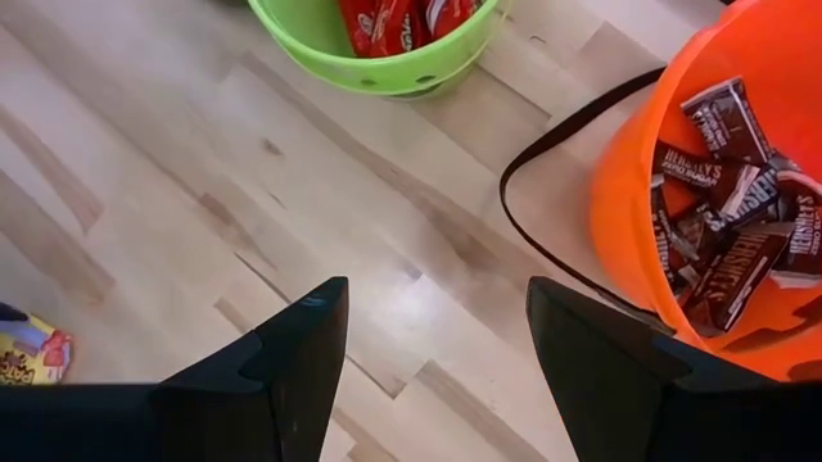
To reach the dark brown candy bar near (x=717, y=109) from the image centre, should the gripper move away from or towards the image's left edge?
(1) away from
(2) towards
1

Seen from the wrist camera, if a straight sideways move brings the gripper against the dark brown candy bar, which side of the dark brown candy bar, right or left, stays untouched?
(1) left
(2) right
2

